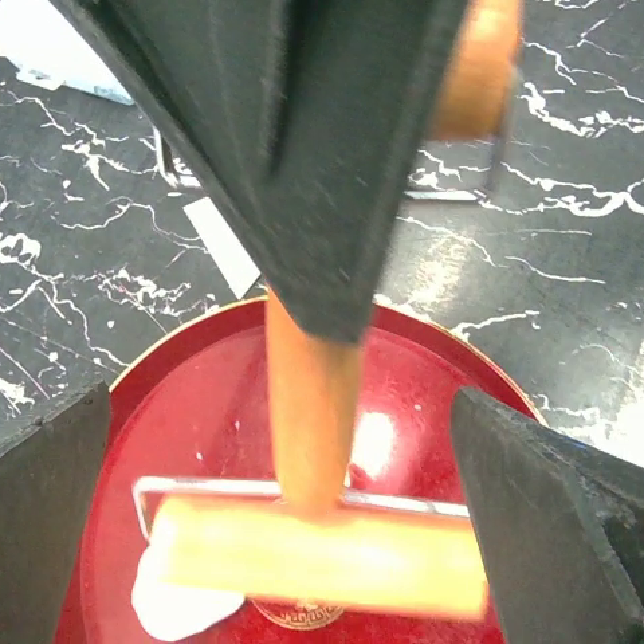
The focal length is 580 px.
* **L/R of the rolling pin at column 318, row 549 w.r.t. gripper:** Right.
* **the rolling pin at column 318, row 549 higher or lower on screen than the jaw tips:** Lower.
